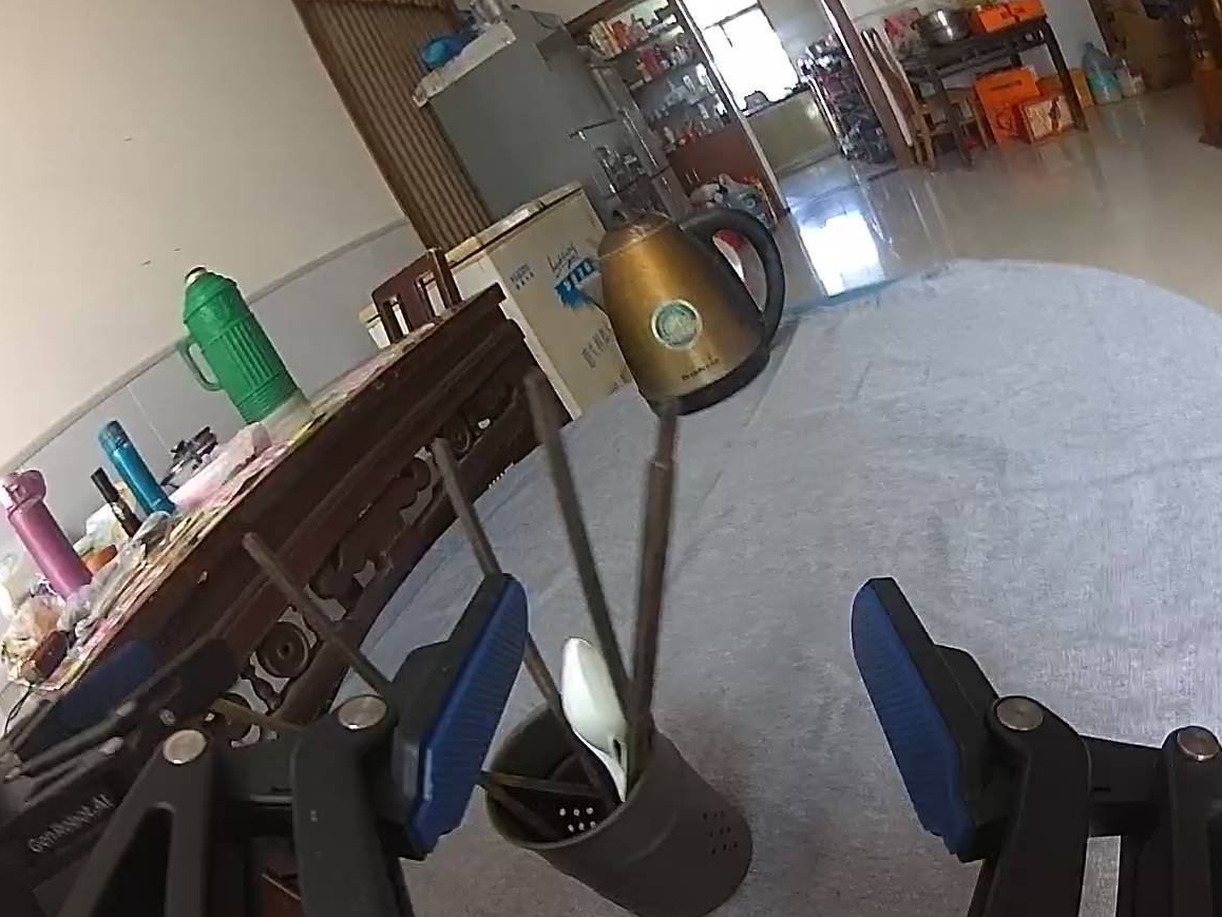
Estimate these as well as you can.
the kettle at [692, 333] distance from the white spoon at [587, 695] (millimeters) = 482
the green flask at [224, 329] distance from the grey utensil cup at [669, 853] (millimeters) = 1119
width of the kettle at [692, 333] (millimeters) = 205
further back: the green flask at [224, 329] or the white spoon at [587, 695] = green flask
